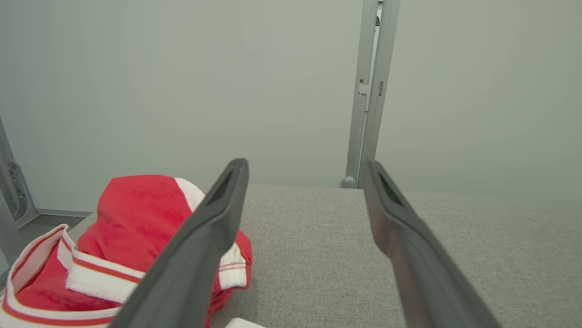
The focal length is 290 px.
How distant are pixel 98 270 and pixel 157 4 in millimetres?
650

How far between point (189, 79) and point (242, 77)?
13.2cm

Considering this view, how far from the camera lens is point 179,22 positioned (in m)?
0.65

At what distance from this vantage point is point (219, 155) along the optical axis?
2.554 feet

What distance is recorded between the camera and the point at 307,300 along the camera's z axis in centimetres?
26.6

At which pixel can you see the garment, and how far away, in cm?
(99, 261), 18.7 cm

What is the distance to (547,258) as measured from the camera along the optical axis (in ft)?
1.03

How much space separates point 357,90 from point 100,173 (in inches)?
29.95

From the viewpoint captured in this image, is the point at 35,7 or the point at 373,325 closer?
the point at 373,325

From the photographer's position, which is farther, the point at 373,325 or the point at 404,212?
the point at 373,325

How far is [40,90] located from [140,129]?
0.919 feet

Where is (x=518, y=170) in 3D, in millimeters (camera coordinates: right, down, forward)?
(604, 19, 732)

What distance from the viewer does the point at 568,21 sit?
1.907ft

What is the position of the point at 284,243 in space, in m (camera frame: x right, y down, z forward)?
(-0.007, 0.092, 0.334)

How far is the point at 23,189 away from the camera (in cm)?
86.1

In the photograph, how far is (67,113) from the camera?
2.492 ft

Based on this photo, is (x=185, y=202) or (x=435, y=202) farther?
(x=435, y=202)

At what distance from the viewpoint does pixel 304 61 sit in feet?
2.18
